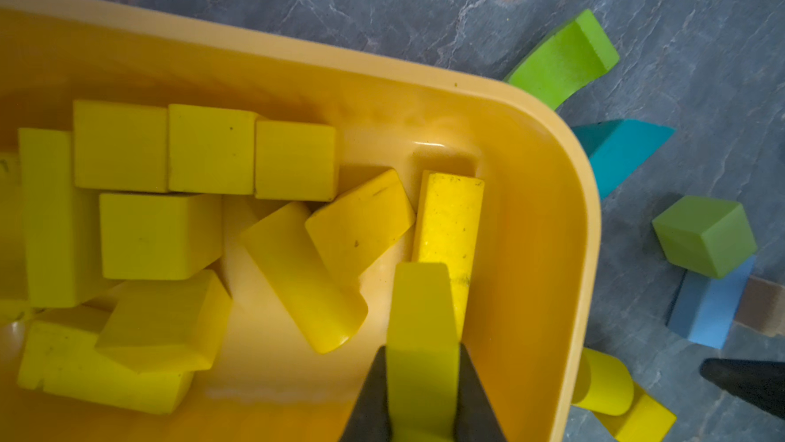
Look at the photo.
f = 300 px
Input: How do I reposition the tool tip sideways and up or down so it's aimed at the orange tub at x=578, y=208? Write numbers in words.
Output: Right by six centimetres; up by four centimetres
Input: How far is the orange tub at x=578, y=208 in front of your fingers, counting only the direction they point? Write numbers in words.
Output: Three centimetres
